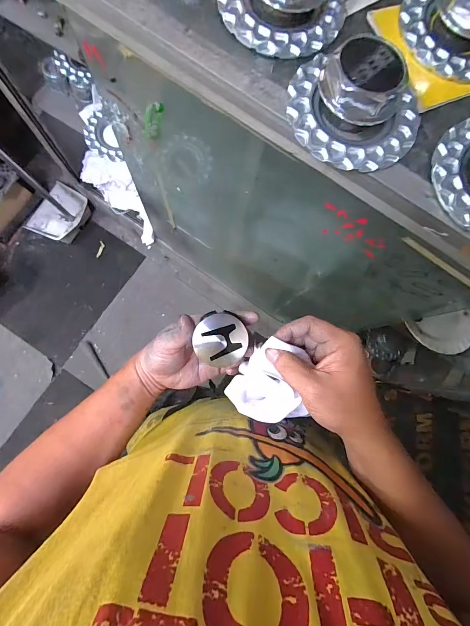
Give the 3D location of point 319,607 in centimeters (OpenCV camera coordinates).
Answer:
(5.1, 17.6, 18.1)

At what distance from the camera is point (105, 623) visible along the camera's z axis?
0.149 m

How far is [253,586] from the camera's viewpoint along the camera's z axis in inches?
7.30

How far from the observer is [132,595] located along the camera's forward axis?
0.162 m

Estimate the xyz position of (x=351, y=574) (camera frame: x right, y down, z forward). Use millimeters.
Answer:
(76, 171, 200)

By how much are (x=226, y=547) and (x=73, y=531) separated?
11.5 centimetres

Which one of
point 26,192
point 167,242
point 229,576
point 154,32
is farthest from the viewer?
point 26,192

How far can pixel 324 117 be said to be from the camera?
373mm

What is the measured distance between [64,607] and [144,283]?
50.52 inches

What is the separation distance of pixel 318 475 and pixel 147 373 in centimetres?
22.0

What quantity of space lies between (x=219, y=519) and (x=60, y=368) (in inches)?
51.27

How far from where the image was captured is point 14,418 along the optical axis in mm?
1259

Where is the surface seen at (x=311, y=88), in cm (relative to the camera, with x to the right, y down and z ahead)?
(9.4, -27.4, 37.2)

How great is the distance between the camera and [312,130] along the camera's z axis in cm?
36.5

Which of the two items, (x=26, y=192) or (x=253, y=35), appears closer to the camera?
(x=253, y=35)

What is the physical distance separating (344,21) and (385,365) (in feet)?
3.477

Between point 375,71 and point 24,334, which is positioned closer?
point 375,71

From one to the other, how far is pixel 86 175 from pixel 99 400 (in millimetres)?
1105

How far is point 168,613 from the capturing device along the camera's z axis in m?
0.158

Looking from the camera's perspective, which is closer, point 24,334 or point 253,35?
point 253,35

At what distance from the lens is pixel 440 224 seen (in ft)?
1.222

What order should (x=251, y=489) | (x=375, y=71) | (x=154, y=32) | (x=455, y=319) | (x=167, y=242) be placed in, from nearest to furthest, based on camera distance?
(x=251, y=489), (x=375, y=71), (x=154, y=32), (x=455, y=319), (x=167, y=242)

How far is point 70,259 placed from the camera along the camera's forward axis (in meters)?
1.360
